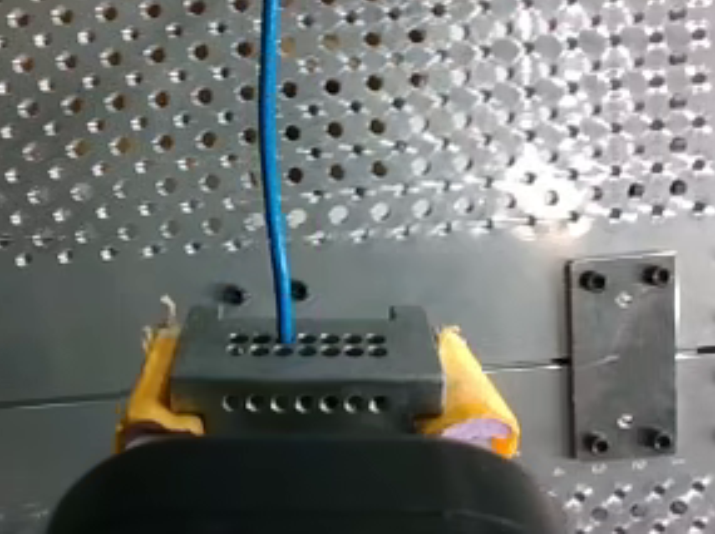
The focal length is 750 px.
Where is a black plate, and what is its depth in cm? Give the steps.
Location: (623, 352)
Endpoints: (622, 256), (622, 457)
Size in pixels = 457 - 256 = 201 px
Real size: about 9.8 cm
Depth = focal length * real size / size in pixels = 750 * 9.8 / 201 = 36.6 cm
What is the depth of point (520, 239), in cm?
36.0
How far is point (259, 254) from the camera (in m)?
0.359
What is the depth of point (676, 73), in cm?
35.1
